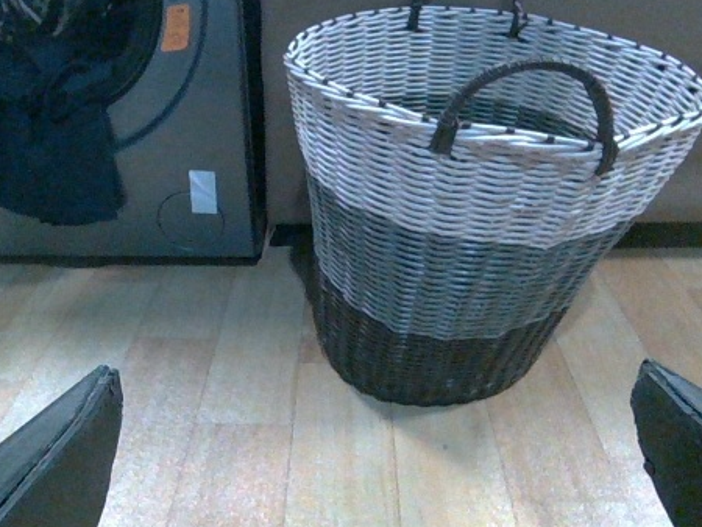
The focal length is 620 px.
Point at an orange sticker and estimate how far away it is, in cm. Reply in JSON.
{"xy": [178, 14], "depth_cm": 83.3}
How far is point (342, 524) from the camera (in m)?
0.644
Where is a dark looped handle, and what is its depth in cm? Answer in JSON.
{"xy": [442, 142], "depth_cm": 52.0}
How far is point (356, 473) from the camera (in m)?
0.697
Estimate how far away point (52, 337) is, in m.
0.892
